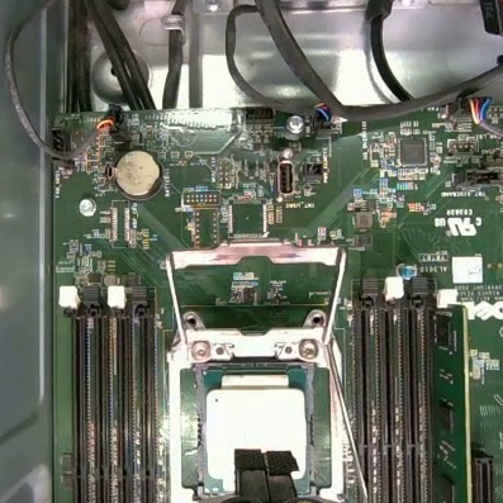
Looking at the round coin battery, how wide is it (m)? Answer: 0.023
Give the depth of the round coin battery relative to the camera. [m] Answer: 0.221
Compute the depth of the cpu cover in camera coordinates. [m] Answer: 0.212
